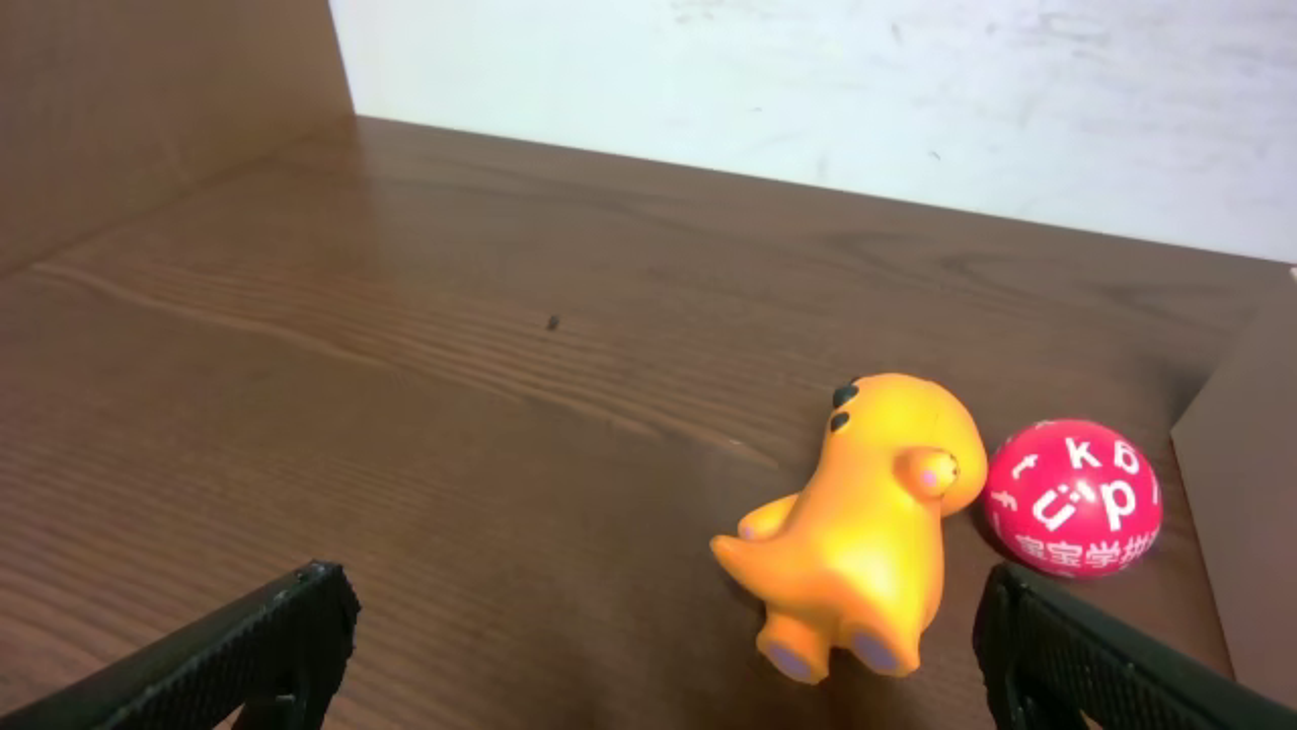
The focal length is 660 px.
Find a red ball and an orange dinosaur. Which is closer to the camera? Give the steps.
Red ball: at (1075, 499), depth ≈ 24.5 cm
Orange dinosaur: at (835, 554), depth ≈ 21.0 cm
Comparison: 21.0 < 24.5
Answer: orange dinosaur
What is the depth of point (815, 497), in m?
0.235
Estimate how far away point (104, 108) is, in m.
0.472
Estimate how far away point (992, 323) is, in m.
0.431
